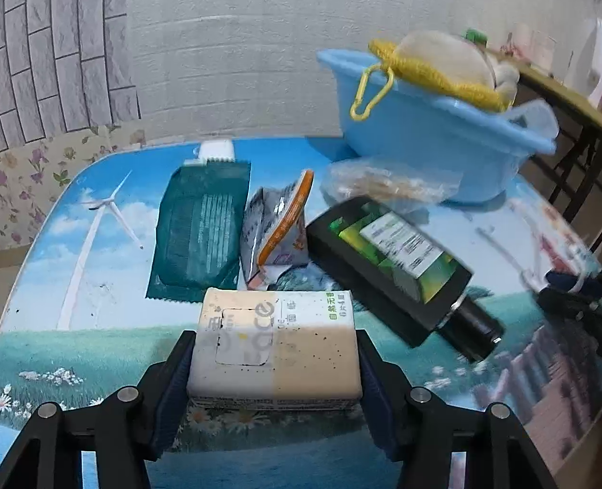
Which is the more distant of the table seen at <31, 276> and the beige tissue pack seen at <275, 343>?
table
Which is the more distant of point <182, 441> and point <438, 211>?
point <438, 211>
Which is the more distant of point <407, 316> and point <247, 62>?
point <247, 62>
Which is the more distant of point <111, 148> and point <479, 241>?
point <111, 148>
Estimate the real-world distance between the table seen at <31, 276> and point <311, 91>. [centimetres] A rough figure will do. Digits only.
72
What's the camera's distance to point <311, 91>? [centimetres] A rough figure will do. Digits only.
68
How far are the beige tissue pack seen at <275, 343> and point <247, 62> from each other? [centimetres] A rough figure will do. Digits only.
68
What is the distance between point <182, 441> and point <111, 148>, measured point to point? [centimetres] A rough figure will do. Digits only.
77
